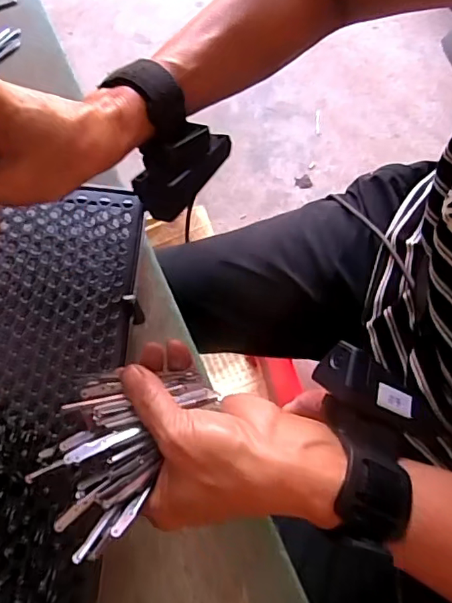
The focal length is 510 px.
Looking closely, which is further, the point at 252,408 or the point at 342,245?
the point at 342,245

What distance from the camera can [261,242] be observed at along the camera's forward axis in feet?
1.717

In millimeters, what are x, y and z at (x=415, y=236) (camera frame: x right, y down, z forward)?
(157, -61, 432)

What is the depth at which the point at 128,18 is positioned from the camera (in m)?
1.154

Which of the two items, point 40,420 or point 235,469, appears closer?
point 235,469

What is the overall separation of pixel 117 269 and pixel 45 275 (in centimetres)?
5.2

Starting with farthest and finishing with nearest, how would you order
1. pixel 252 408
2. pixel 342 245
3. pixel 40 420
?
pixel 342 245, pixel 40 420, pixel 252 408

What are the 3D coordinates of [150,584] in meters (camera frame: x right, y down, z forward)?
(-0.054, 0.181, 0.386)

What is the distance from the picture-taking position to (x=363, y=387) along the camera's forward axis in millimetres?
298

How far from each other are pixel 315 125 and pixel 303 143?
0.193 ft

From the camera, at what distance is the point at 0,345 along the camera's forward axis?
1.129 feet

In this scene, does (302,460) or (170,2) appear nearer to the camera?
(302,460)

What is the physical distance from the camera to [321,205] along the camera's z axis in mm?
544

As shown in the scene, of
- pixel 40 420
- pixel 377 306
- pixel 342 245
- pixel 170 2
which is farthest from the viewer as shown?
pixel 170 2

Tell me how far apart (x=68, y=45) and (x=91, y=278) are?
102.4 centimetres

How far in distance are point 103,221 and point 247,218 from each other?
746mm

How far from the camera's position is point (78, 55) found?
1.136 metres

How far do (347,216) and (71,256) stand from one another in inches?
11.02

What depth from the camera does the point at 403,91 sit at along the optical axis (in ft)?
3.945

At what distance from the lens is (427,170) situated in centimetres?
52.0

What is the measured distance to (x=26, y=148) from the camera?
9.21 inches

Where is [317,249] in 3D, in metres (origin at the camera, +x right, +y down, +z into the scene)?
(0.088, -0.059, 0.502)

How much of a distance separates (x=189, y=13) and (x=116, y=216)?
109.0 centimetres
